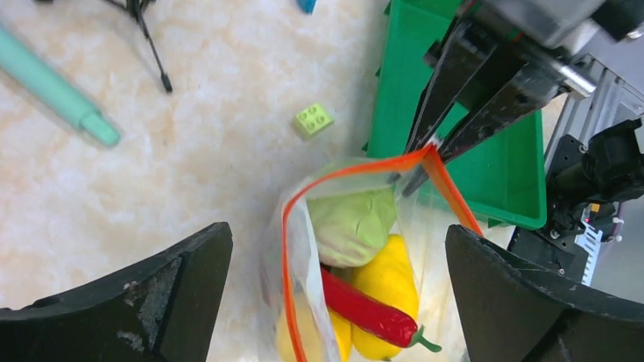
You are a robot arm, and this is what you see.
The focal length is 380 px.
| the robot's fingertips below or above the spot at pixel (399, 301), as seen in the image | above |
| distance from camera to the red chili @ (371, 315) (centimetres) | 28.5 |
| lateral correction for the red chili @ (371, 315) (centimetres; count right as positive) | 2.7 |
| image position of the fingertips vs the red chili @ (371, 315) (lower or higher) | higher |
